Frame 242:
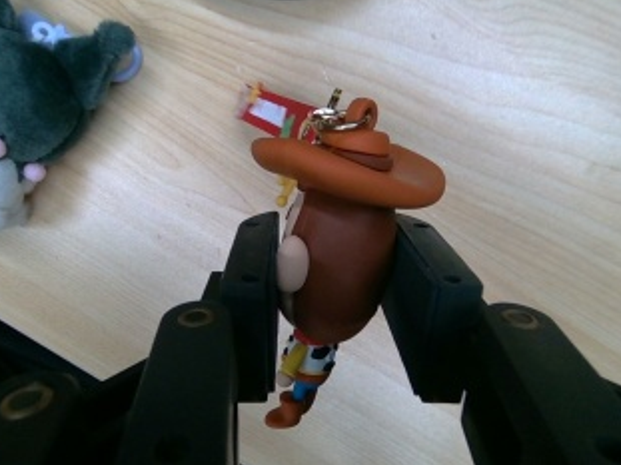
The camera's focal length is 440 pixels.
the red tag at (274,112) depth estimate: 21.9 cm
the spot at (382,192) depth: 7.7 cm
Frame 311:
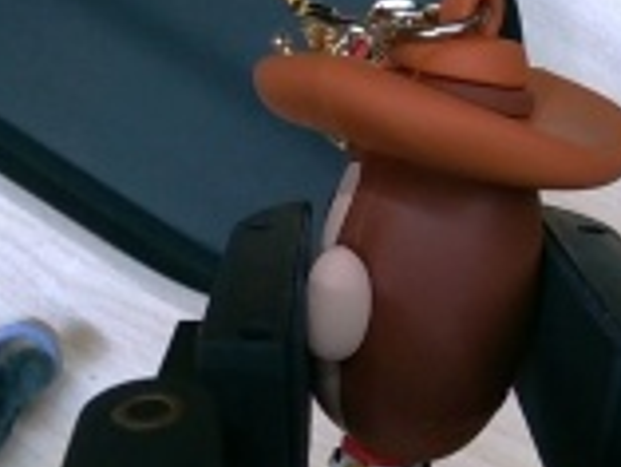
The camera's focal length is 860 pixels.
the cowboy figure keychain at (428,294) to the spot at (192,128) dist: 22.9 cm
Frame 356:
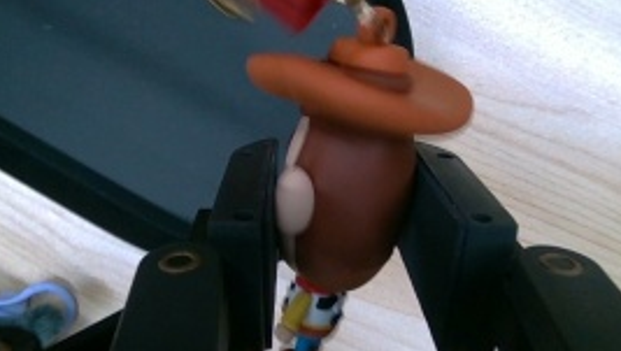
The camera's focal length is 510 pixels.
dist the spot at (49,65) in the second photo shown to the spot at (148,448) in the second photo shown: 26.4 cm
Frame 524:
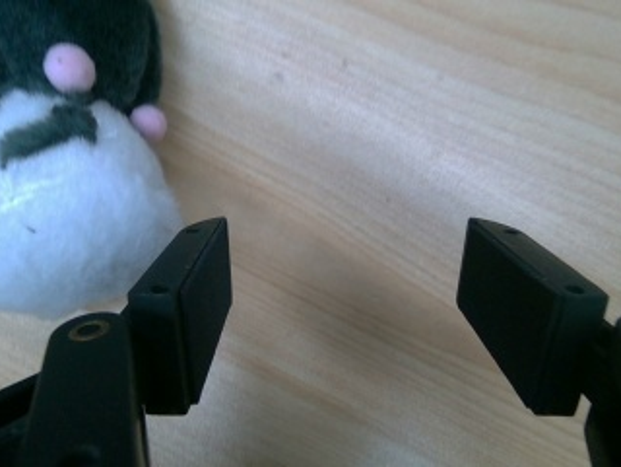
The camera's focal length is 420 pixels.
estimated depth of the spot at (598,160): 14.3 cm
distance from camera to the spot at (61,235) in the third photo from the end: 31.2 cm
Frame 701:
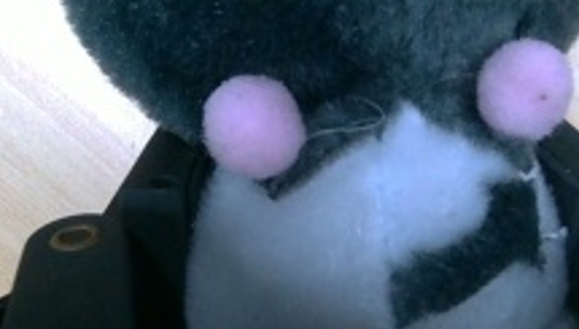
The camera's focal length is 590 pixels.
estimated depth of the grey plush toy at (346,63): 6.9 cm
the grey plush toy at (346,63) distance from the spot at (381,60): 0.4 cm
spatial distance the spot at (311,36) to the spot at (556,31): 3.0 cm
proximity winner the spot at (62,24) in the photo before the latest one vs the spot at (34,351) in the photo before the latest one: The spot at (62,24) in the photo before the latest one
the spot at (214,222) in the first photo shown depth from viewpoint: 23.7 cm
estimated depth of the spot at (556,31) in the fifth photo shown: 7.0 cm
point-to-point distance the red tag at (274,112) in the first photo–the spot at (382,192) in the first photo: 15.4 cm
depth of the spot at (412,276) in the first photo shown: 8.4 cm
